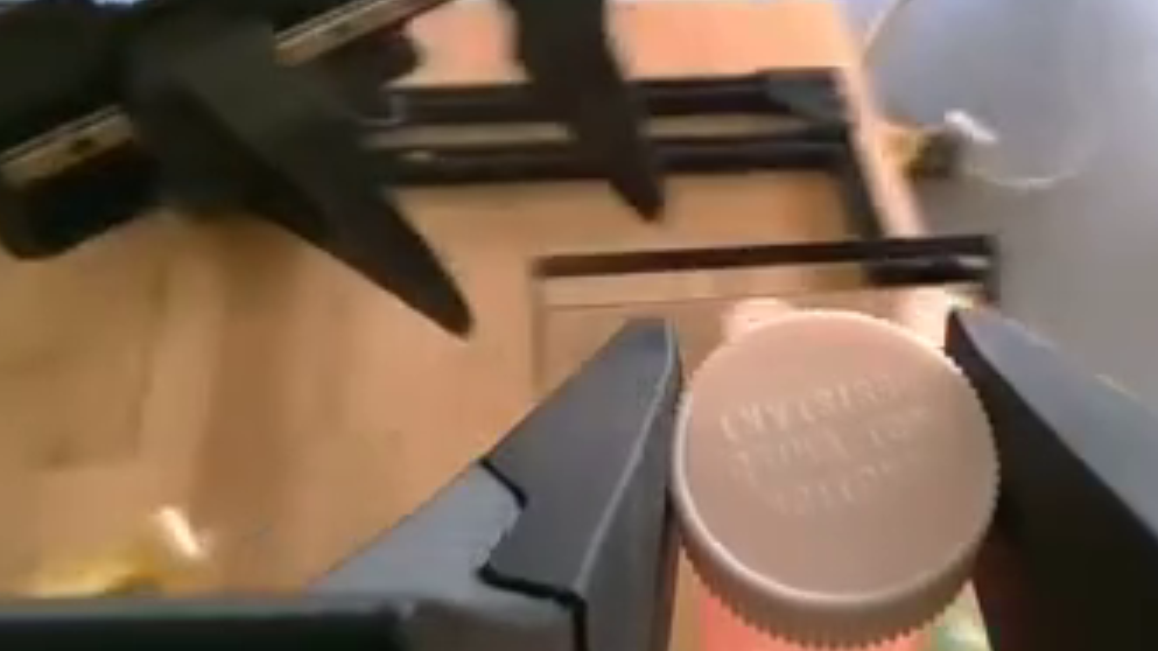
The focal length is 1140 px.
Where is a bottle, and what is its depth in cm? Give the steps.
Position in the image: (837, 446)
Edge pixels: (687, 547), (977, 547)
Apparent size = 977 - 687 = 290 px
Physical size ≈ 2.1 cm
Distance from the camera = focal length * physical size / apparent size = 1140 * 2.1 / 290 = 8.3 cm
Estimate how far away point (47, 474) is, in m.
0.558
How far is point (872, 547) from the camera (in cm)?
8.2
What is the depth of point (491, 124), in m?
0.743
